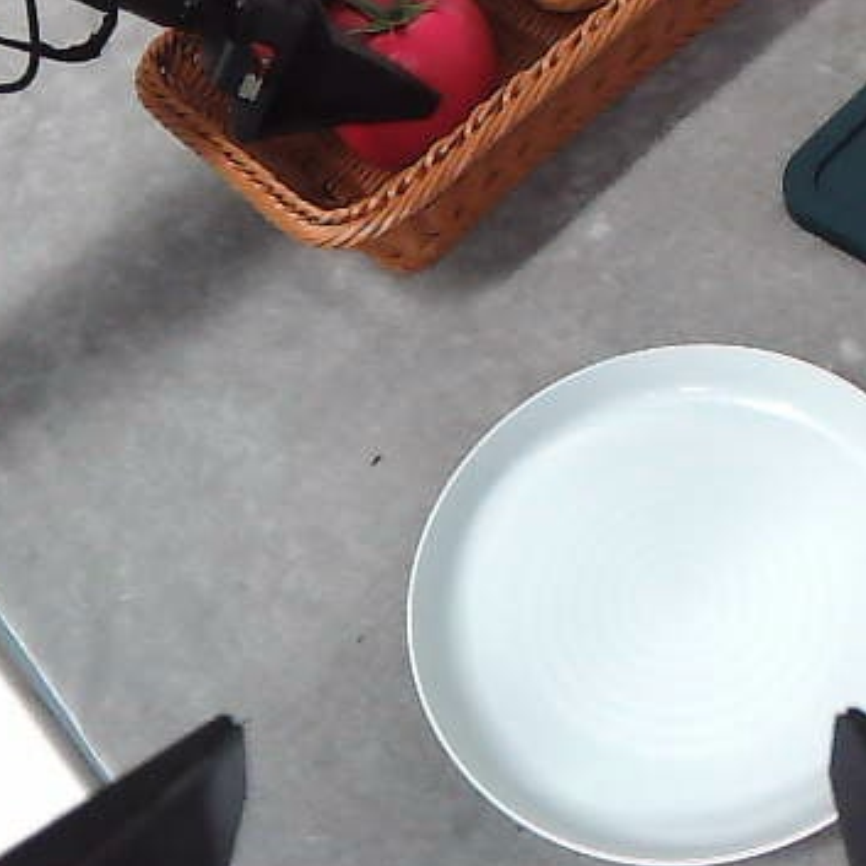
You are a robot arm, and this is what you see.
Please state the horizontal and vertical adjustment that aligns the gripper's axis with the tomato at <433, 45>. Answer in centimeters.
4 to the left, 7 up

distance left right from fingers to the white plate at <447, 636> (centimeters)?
3 to the left

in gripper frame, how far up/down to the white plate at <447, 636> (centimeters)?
12 down

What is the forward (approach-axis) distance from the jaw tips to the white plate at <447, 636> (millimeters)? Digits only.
237

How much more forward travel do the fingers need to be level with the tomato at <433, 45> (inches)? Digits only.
16

